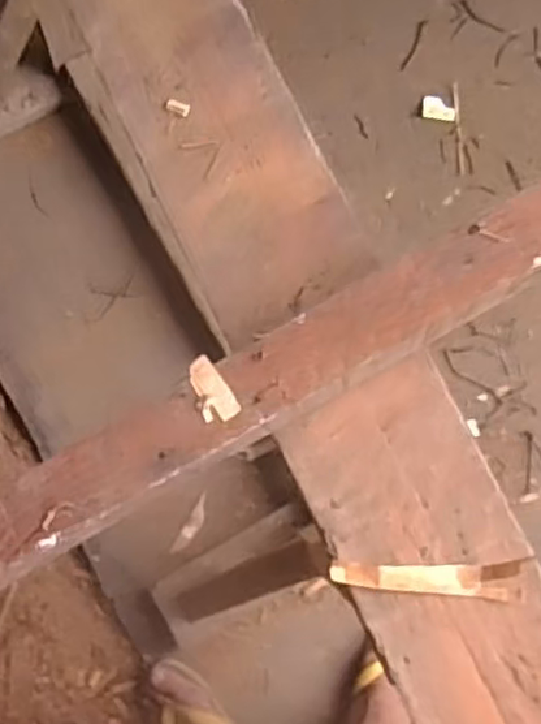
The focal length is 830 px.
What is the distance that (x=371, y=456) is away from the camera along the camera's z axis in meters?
0.517

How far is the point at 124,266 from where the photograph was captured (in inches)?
50.05

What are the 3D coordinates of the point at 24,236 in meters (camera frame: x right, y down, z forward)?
(-0.378, -0.193, 1.257)

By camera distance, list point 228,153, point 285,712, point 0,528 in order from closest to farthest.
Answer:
1. point 0,528
2. point 228,153
3. point 285,712

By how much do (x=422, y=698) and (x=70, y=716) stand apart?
2.890 ft

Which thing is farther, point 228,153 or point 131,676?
point 131,676

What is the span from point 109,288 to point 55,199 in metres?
0.159

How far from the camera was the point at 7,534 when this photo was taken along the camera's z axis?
0.455 metres

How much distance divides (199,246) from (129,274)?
0.764 m

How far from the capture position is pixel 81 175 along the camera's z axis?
1.254m

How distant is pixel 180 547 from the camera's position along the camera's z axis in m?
1.206

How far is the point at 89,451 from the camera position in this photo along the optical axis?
0.461 meters

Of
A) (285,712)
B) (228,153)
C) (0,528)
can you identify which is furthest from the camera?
(285,712)

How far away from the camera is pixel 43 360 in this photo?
4.119ft

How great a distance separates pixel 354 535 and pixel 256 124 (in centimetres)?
27.2

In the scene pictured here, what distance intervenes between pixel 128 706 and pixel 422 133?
3.173 ft

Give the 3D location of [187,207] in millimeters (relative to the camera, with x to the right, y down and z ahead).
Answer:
(-54, -101, 535)

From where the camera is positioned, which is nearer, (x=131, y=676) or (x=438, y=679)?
(x=438, y=679)

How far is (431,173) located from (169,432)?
0.942m

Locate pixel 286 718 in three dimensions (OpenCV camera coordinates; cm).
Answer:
(2.3, 50.5, 120.6)

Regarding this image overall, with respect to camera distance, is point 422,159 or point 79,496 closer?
point 79,496

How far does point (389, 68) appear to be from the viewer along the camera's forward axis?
1.301 meters

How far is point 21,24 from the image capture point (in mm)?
1112
